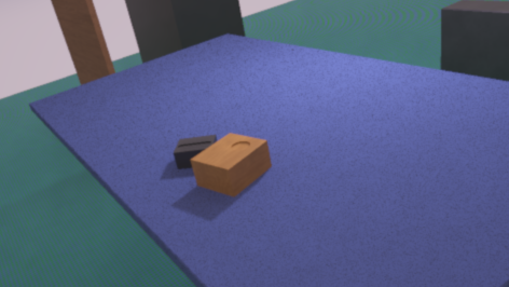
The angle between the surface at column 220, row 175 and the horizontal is 90°.
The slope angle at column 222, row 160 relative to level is 0°.
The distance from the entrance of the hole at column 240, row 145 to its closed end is 4 mm.
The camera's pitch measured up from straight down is 63°.
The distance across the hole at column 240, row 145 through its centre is 39 mm.
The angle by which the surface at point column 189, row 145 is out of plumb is 90°.
